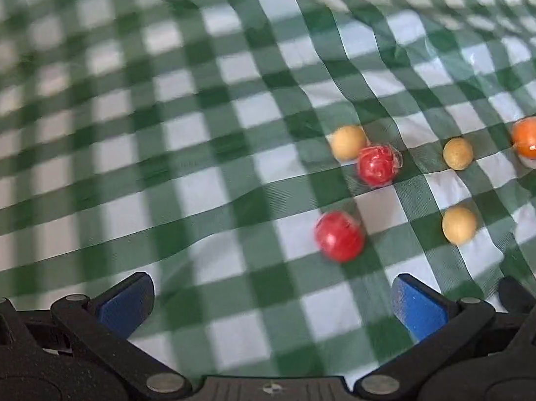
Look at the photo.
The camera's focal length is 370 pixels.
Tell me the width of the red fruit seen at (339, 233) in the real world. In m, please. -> roughly 0.029 m
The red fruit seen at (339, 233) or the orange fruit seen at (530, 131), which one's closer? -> The red fruit.
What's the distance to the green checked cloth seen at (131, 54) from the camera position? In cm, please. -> I'd estimate 32.1 cm.
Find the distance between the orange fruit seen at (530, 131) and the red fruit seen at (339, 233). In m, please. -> roughly 0.209 m
